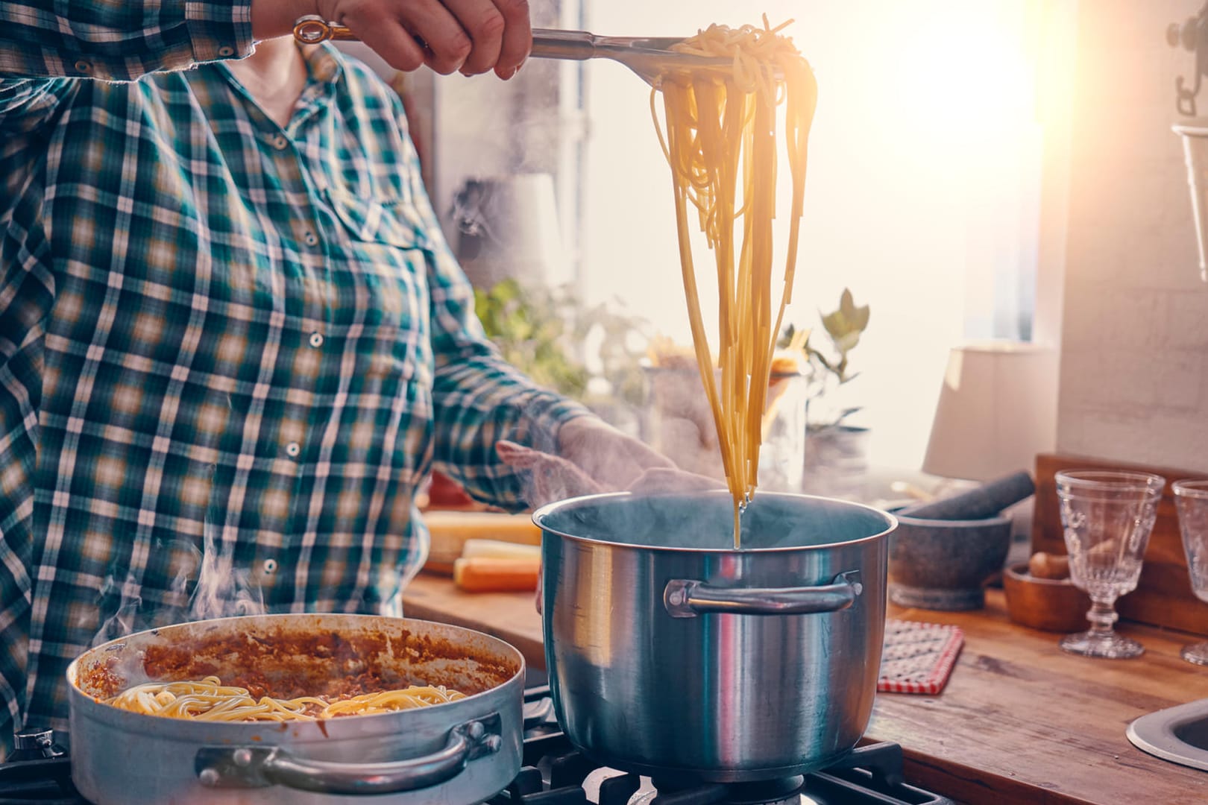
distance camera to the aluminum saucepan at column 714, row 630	1075mm
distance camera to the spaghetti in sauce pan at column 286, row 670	1193mm
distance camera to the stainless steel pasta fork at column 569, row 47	1112mm
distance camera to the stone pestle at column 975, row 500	1688mm
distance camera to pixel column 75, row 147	1376mm
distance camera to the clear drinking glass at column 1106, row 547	1520mm
